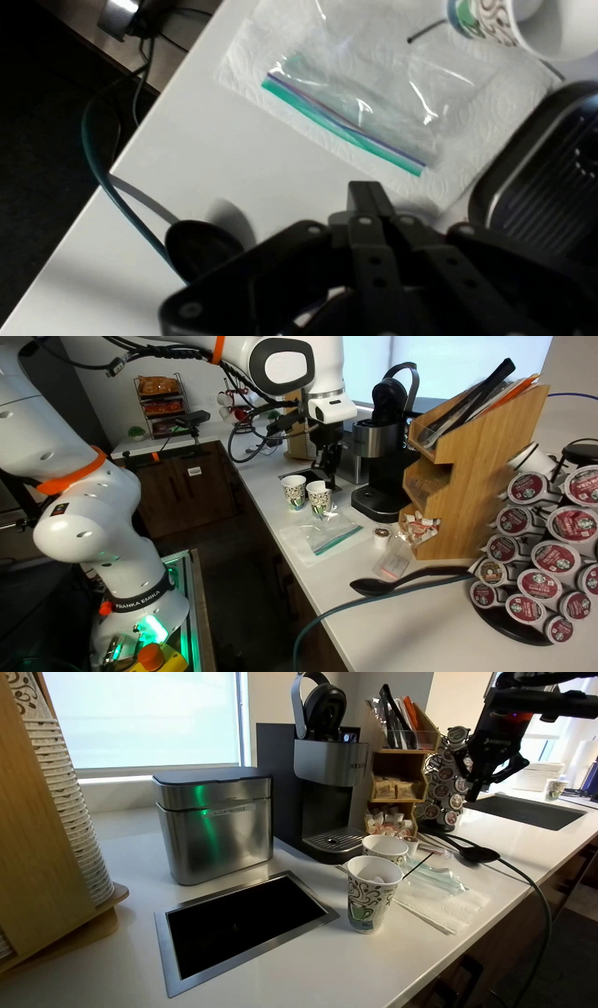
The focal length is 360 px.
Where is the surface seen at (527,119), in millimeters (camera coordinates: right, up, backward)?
(232, 49, -369)

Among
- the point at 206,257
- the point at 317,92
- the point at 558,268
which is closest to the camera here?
the point at 558,268

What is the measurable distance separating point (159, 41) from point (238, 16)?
37.03 inches

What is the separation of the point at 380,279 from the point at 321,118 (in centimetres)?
26.0

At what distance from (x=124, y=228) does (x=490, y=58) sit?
403mm

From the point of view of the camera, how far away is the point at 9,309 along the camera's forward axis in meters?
1.45

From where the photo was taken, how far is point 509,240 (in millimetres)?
117

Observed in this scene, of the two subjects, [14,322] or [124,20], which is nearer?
[14,322]

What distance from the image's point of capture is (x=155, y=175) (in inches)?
14.33

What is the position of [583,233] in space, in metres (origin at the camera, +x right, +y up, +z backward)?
(0.295, -0.068, -0.379)

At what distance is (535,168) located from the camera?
0.35 metres

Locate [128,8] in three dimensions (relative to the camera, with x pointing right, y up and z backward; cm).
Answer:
(-45.7, 42.6, -97.3)

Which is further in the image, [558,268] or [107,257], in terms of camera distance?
[107,257]

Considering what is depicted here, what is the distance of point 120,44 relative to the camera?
1130 millimetres

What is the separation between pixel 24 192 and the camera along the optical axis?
1285 millimetres

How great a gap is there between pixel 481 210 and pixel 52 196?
1409 millimetres

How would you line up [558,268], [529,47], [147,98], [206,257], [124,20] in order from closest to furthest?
[558,268] → [529,47] → [206,257] → [124,20] → [147,98]

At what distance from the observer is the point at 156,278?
407 mm

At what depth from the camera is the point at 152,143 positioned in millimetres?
352

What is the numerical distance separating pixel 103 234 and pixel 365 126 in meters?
0.29

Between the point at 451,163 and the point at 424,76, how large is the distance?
0.10 m

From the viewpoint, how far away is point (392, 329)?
0.235ft

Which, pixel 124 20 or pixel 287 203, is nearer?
pixel 287 203
